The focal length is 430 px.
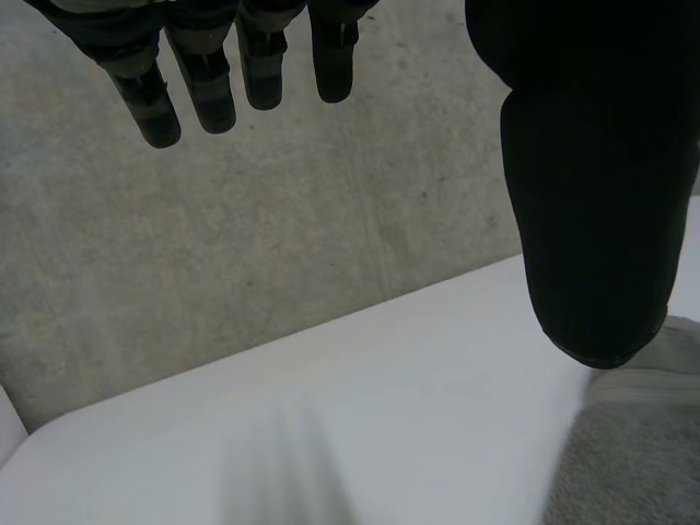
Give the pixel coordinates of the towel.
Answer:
[634, 461]

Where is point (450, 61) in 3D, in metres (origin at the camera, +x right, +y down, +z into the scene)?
(0.155, -0.320, 0.668)

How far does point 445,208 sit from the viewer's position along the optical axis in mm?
716

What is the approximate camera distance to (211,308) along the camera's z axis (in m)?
0.649

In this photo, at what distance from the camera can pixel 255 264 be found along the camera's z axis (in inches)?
25.70

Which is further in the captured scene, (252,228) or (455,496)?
(252,228)

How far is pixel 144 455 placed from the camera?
460mm

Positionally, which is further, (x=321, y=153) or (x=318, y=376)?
(x=321, y=153)

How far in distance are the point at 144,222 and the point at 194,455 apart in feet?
1.087

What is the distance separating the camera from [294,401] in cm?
48.7

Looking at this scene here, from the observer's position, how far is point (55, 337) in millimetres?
601

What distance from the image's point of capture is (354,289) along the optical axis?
70.3 centimetres

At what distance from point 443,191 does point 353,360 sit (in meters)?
0.328

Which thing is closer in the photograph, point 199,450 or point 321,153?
point 199,450

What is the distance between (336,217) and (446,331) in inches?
9.74

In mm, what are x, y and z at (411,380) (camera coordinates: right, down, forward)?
(66, 124, 467)

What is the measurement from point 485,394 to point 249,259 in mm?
392

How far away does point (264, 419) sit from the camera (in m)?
0.468
